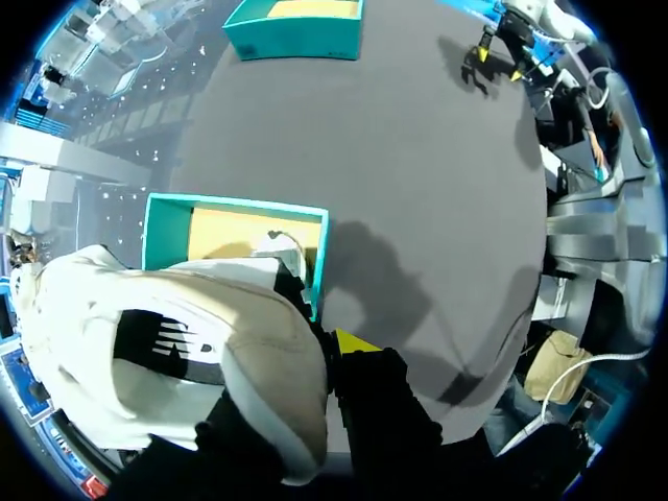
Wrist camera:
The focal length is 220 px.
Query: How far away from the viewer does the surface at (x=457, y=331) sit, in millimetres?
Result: 410
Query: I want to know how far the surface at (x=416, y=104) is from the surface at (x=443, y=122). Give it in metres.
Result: 0.071
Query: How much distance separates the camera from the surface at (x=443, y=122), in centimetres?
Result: 38.9
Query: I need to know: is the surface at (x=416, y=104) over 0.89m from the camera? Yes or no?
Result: No
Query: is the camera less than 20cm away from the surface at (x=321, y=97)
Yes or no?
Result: No
